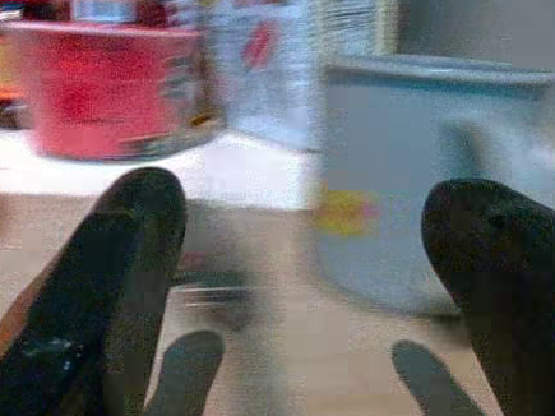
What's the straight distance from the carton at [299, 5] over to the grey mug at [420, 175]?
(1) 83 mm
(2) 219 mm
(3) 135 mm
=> 2
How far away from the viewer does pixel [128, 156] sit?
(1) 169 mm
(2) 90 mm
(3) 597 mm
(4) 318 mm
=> 4
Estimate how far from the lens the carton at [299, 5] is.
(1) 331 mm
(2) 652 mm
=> 1
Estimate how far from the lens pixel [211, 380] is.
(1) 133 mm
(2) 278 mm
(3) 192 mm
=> 1
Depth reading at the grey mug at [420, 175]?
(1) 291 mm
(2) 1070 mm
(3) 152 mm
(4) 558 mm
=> 3
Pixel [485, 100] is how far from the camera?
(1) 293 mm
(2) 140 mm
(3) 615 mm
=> 2
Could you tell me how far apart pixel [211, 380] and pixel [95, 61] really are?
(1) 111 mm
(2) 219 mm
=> 2
